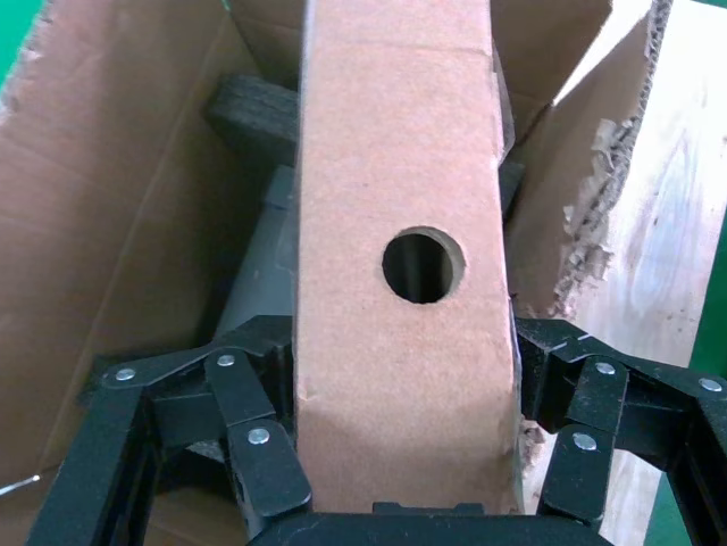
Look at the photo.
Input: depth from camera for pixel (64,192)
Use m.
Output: 0.310 meters
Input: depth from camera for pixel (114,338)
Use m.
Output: 0.411 meters
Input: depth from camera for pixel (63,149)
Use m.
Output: 0.297 meters
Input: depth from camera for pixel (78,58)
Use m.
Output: 0.284 meters
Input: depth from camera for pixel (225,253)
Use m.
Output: 0.523 meters
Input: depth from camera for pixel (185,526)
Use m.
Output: 0.392 meters
